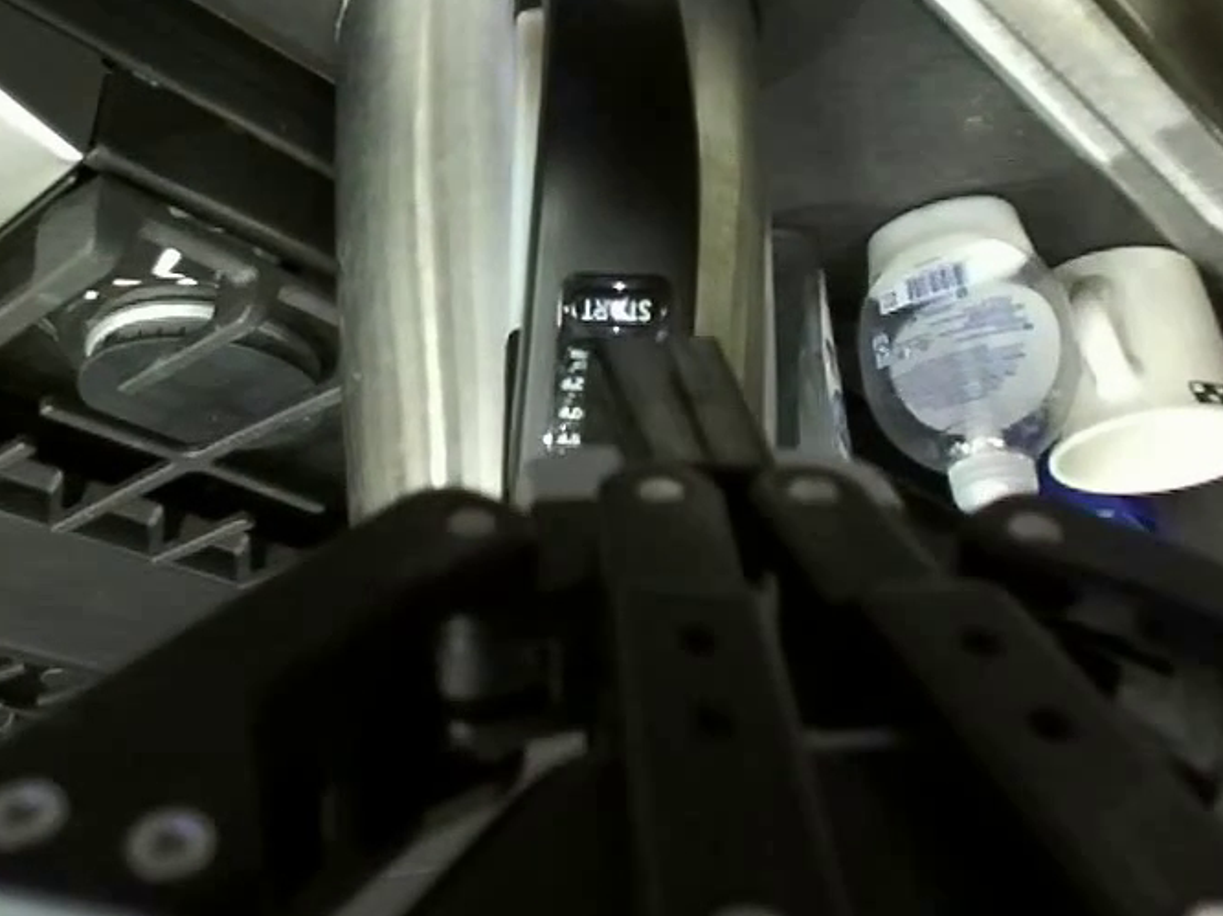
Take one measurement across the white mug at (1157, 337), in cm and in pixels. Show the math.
Physical span ≈ 10.9 cm
Edge pixels: (1157, 248), (1157, 492)
Apparent span = 492 - 248 = 244 px
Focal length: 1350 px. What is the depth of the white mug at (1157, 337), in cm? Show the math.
Depth = focal length × physical span / apparent span = 1350 × 10.9 / 244 = 60.3 cm
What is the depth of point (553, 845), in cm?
8.6
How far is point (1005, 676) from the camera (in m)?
0.094
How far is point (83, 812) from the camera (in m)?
0.086
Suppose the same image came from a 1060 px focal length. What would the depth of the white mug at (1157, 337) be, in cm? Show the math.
Depth = focal length × physical span / apparent span = 1060 × 10.9 / 244 = 47.4 cm
